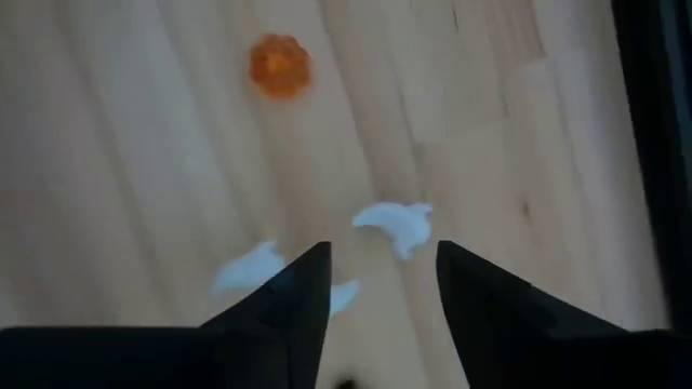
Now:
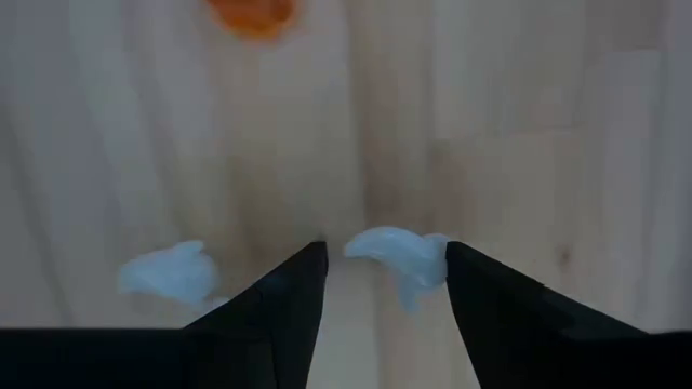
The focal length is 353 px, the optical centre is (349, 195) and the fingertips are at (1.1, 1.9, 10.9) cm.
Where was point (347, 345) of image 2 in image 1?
[376, 301]
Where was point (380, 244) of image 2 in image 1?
[377, 215]
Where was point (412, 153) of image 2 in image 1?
[400, 154]
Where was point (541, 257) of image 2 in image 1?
[506, 211]
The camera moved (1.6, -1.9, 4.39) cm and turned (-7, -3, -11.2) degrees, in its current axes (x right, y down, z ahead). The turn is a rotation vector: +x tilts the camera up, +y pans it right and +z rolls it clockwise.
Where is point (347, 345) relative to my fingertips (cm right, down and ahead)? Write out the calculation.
In image 1: (376, 301)
Lens distortion: small
With the camera's turn undone = (376, 301) rotated by (7, 3, 11.2) degrees = (377, 261)
Parallax in y = 261 - 345 = -84 px
Pixels from centre = 261 - 195 = 66 px
Depth = (focal length * move down - pixels from centre * move ahead) / parallax = (353 * (-1.9) - 66 * 4.39) / (-84) = (-670.7 - 289.74) / (-84) = -960.44 / (-84) = 11.4 cm
Right of the camera = (x - centre x) * depth / focal length = (347 - 349) * 11.4 / 353 = -0.1 cm
Down from the camera = (y - centre y) * depth / focal length = (345 - 195) * 11.4 / 353 = 4.8 cm
From the fingertips = (right, down, depth) - fingertips = (-0.1, 4.8, 11.4) - (1.1, 1.9, 10.9) = (-1.2, 2.9, 0.5) cm
Between the fingers? no
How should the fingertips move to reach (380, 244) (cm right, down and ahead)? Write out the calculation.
In image 1: (377, 215)
Lens distortion: small
With the camera's turn undone = (377, 215) rotated by (7, 3, 11.2) degrees = (395, 179)
Parallax in y = 179 - 244 = -65 px
Pixels from centre = 179 - 195 = -16 px
Depth = (focal length * move down - pixels from centre * move ahead) / parallax = (353 * (-1.9) - (-16) * 4.39) / (-65) = (-670.7 - (-70.24)) / (-65) = -600.46 / (-65) = 9.2 cm
Right of the camera = (x - centre x) * depth / focal length = (380 - 349) * 9.2 / 353 = 0.8 cm
Down from the camera = (y - centre y) * depth / focal length = (244 - 195) * 9.2 / 353 = 1.3 cm
From the fingertips = (right, down, depth) - fingertips = (0.8, 1.3, 9.2) - (1.1, 1.9, 10.9) = (-0.3, -0.6, -1.7) cm
Between the fingers? maybe
